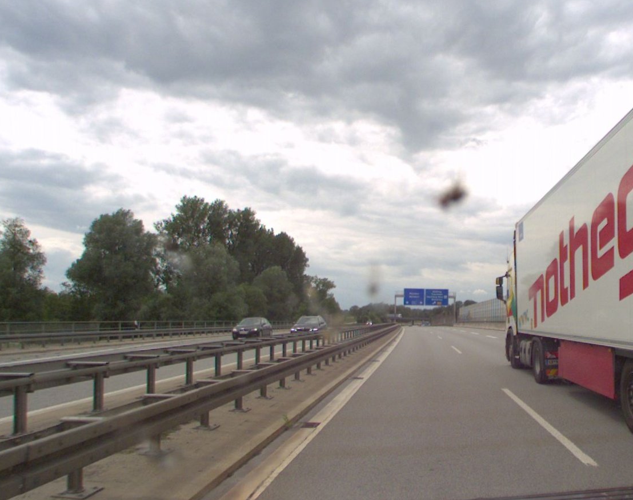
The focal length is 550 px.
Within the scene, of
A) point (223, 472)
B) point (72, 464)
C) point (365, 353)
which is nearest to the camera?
point (72, 464)

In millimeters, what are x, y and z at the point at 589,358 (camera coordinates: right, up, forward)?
(4261, -1650, 7932)

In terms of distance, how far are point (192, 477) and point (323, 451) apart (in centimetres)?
170

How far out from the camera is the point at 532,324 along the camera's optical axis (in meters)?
12.0

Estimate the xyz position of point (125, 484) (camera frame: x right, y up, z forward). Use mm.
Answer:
(-1630, -2044, 5038)

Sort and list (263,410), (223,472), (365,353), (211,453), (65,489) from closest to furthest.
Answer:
(65,489)
(223,472)
(211,453)
(263,410)
(365,353)

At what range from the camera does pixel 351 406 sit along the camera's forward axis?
974 cm

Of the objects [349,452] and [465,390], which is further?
[465,390]

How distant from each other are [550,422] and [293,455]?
3.75 meters

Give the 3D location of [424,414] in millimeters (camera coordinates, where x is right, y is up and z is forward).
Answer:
(1748, -2624, 8598)

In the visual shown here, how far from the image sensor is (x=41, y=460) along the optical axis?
385cm

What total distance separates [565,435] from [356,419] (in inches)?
129

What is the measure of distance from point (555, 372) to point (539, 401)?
1.14 meters

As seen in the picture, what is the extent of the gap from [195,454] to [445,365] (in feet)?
42.0

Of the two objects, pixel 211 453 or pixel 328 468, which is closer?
pixel 328 468

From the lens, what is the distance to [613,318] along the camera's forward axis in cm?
671

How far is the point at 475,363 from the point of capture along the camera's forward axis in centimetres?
1776

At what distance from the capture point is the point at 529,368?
13480mm

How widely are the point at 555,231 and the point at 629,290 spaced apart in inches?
153

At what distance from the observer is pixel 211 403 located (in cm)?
655

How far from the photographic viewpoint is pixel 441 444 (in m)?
6.49

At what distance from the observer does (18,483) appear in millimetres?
3566
